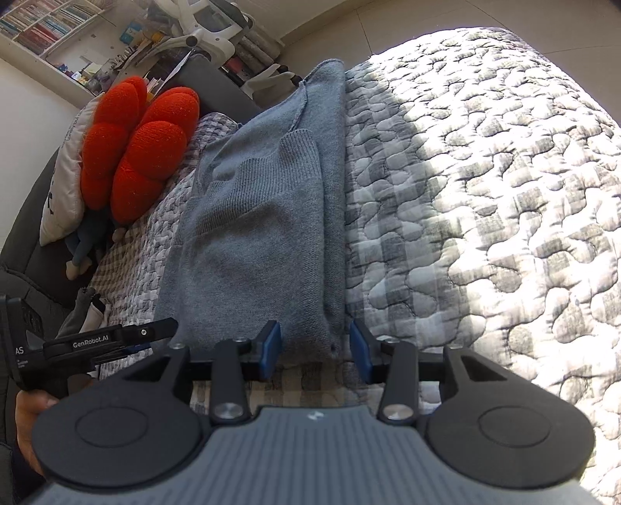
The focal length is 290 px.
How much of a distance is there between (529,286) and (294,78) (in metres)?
1.479

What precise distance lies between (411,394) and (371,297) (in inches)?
4.31

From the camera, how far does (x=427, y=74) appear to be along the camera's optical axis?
0.718 feet

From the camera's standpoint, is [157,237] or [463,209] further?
[157,237]

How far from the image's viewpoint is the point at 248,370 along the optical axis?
0.295 feet

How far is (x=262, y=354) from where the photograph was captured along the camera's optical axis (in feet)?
0.315

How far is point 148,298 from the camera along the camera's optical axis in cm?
37.9

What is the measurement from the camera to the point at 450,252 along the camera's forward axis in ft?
0.494

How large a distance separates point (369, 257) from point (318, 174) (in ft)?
0.252

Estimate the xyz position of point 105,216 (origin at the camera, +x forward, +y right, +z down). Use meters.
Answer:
(0.687, -0.616, -0.123)

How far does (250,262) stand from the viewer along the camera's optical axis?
0.695 feet

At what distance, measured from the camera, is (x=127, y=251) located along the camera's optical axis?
575 mm

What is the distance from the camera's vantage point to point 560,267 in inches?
4.23

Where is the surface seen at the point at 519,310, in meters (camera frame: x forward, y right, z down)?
(0.116, 0.103, 0.026)

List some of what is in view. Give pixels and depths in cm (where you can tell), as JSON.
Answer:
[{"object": "red knitted cushion", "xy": [140, 152], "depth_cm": 48.0}, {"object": "white pillow", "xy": [62, 194]}]

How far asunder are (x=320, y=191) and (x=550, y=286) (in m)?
0.161

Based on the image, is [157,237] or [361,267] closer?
[361,267]

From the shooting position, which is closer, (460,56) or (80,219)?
(460,56)
